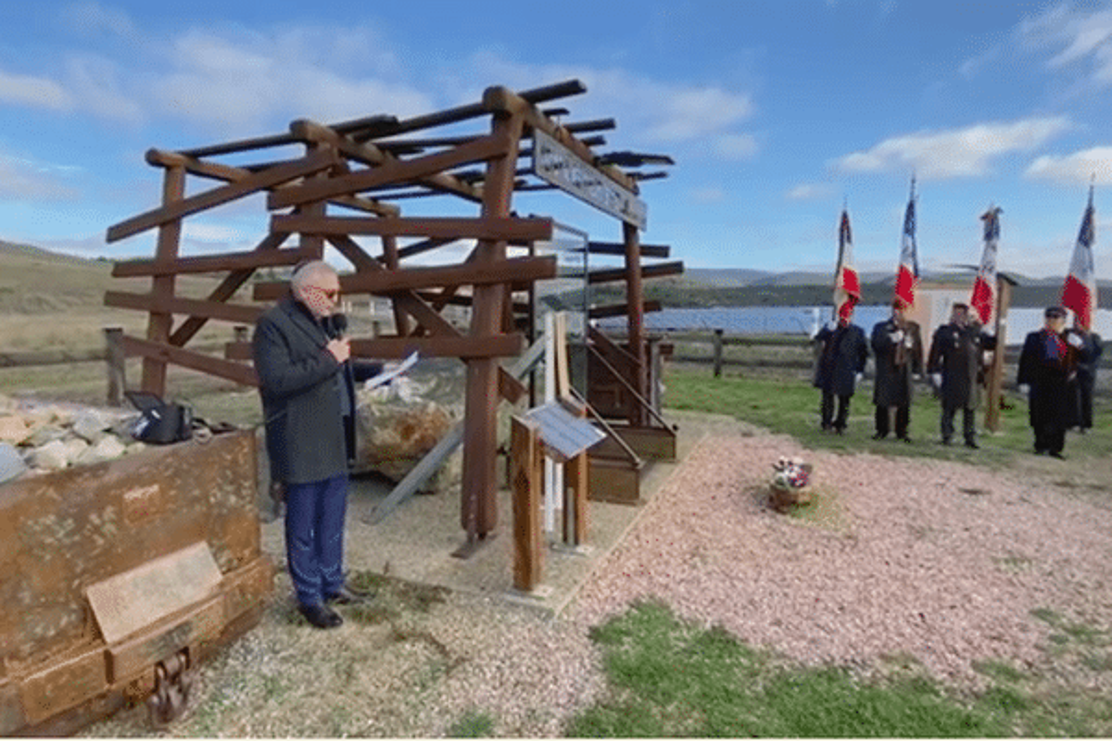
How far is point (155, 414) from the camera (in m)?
2.88
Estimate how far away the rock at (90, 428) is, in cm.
293.2
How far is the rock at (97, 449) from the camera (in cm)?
267.0
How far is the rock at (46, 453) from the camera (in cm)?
253.1
